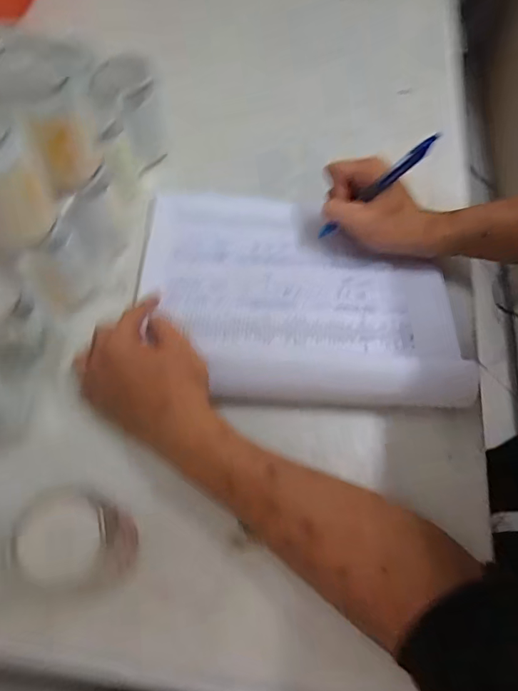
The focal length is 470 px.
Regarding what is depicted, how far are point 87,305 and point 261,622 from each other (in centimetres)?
30.1

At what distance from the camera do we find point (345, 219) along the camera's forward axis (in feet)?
1.442

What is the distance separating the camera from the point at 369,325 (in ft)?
1.432

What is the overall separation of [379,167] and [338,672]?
412 millimetres

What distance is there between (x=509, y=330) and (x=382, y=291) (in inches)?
41.56

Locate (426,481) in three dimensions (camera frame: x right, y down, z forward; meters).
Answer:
(0.145, 0.118, 0.408)

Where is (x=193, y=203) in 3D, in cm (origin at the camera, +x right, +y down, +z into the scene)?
(-6.9, -14.8, 49.1)

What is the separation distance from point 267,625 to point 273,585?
26 mm

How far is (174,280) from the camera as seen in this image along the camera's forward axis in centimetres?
43.8

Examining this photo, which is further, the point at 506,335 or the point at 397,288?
the point at 506,335

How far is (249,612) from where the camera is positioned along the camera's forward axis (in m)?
0.347

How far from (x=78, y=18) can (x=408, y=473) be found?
898 mm

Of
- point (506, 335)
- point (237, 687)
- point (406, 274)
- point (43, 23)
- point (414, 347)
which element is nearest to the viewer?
point (237, 687)

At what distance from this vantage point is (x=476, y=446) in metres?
0.405

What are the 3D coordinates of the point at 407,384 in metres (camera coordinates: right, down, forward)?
(0.130, 0.034, 0.412)

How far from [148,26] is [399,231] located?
72.6cm

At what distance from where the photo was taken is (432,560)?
314 mm

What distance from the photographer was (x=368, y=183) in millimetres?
440

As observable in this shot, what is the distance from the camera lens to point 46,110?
1.038ft

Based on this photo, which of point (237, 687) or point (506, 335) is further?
point (506, 335)

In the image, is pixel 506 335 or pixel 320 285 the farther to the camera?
pixel 506 335

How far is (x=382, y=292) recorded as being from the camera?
458mm

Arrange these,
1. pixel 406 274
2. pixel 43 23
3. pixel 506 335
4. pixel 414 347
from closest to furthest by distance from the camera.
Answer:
pixel 414 347, pixel 406 274, pixel 43 23, pixel 506 335
